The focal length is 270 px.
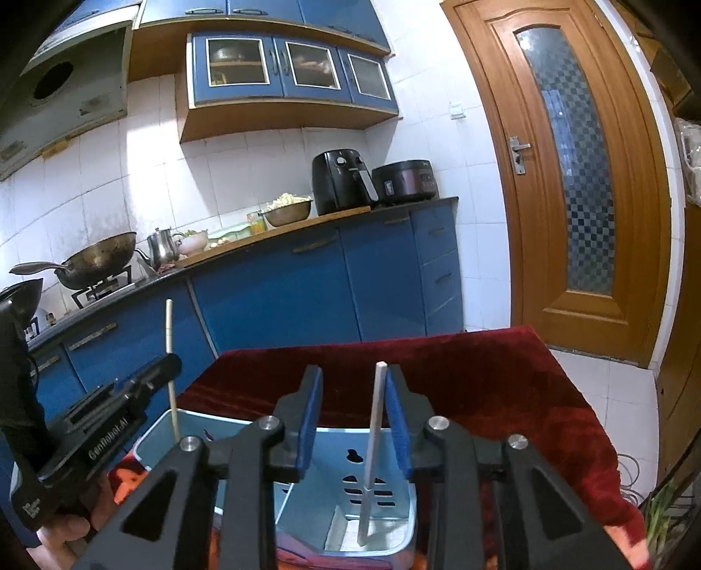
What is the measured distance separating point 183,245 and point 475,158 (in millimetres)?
1291

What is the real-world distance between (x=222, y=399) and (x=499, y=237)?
1.31 meters

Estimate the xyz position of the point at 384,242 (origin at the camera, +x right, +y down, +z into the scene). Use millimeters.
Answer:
(121, -225, 957)

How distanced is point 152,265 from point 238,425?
0.95 m

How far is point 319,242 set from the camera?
0.77 m

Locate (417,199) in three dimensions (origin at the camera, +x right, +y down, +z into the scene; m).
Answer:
(0.314, -0.499, 1.191)

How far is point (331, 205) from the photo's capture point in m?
1.06

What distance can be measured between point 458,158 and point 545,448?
1339 millimetres

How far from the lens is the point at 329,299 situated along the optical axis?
82.5cm

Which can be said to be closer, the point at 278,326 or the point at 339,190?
the point at 278,326

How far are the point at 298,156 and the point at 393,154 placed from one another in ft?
1.84

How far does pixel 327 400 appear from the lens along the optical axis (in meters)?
0.33

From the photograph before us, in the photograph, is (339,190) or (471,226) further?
(471,226)

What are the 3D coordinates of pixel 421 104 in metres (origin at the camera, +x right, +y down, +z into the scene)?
(0.372, -1.068, 1.108)

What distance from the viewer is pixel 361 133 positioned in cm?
143.3

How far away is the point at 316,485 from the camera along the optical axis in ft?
0.48

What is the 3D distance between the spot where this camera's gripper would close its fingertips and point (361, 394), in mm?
207

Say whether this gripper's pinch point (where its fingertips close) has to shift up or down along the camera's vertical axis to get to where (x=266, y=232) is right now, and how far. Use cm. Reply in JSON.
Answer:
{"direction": "up", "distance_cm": 21.9}

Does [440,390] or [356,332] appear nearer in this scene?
[440,390]

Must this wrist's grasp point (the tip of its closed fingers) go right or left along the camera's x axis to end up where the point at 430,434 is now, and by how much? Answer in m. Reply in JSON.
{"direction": "right", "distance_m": 0.023}

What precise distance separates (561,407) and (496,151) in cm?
121.0

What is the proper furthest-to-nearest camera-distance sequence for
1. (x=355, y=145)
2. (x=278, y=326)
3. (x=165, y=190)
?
(x=355, y=145) → (x=165, y=190) → (x=278, y=326)

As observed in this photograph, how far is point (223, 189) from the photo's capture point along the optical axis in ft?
3.26

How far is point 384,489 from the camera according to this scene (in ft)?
0.48

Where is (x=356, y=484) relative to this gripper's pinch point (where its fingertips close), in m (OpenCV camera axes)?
(0.002, 0.086, 0.024)

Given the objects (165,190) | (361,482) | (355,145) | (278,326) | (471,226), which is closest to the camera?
(361,482)

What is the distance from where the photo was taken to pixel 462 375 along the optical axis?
30.0 cm
